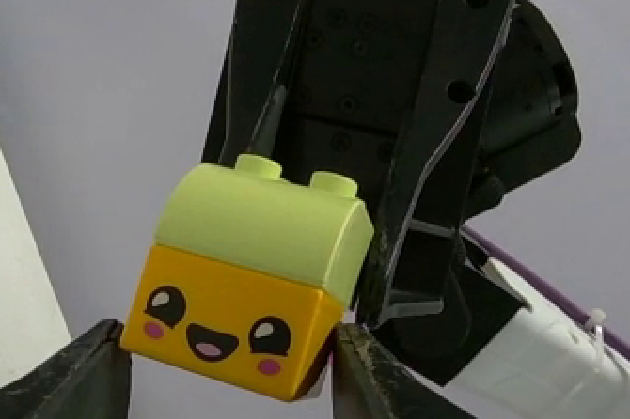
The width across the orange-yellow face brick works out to 0.019 m.
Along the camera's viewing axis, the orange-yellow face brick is 0.125 m out.
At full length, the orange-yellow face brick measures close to 0.034 m.
